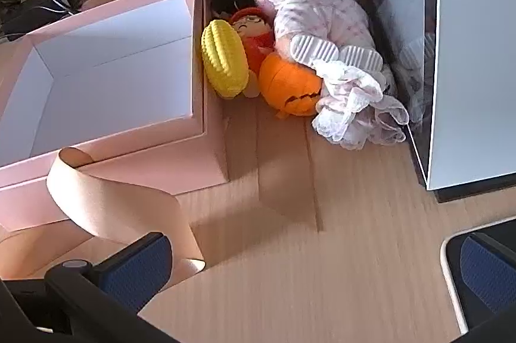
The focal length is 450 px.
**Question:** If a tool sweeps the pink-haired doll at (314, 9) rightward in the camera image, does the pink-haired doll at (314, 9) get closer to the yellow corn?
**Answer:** No.

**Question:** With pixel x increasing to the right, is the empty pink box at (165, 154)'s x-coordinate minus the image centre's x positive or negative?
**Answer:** Negative.

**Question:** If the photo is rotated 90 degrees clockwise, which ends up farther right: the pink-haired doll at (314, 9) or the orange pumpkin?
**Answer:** The pink-haired doll.

